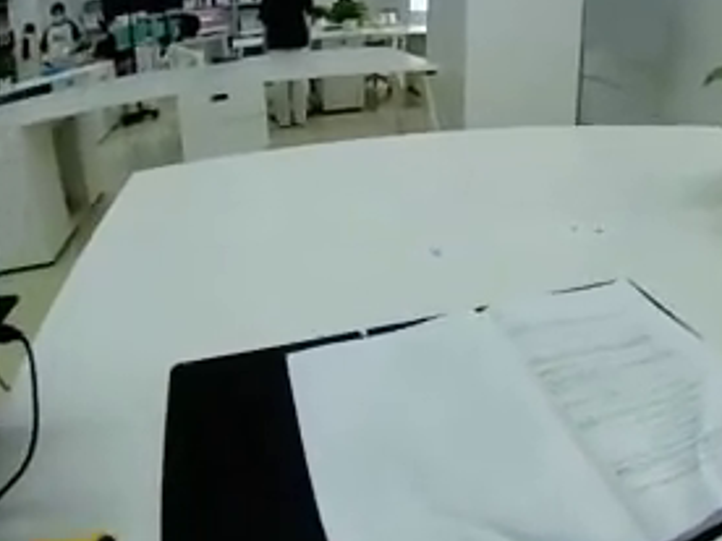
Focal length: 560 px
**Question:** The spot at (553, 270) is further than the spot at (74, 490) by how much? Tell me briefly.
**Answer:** 24.8 centimeters behind.

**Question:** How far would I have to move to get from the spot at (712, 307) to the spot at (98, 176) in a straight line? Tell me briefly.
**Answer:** approx 348.0 centimeters

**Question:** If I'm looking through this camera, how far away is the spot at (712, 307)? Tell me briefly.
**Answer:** About 50.8 centimeters.

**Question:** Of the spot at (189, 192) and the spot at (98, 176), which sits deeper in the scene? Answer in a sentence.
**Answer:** The spot at (98, 176) sits farther back.

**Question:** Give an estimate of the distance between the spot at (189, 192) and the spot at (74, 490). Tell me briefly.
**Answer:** Close to 66.6 centimeters.

